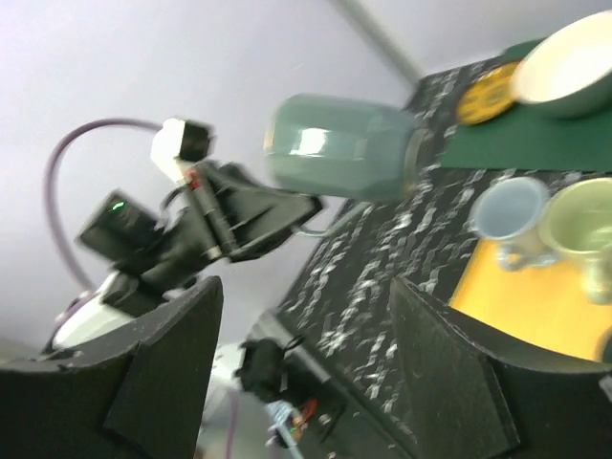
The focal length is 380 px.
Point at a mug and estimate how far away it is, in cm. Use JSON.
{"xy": [507, 212], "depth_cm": 46.3}
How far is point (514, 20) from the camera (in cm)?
70.1
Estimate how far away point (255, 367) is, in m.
0.583
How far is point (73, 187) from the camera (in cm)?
72.0
